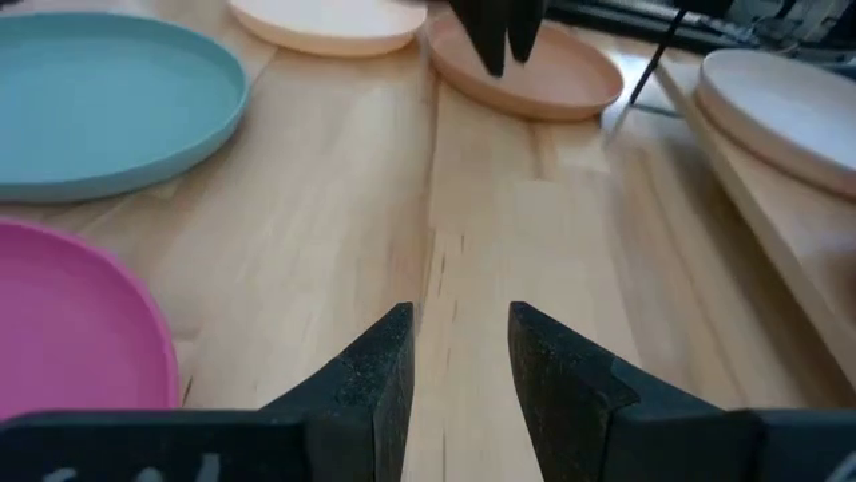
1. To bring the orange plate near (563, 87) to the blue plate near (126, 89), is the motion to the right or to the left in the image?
left
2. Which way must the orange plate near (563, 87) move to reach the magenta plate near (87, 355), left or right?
left
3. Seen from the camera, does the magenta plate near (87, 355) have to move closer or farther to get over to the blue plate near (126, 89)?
farther
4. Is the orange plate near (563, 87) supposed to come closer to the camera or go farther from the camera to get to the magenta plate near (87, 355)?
closer
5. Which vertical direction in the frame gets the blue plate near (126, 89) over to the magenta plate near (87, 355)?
down
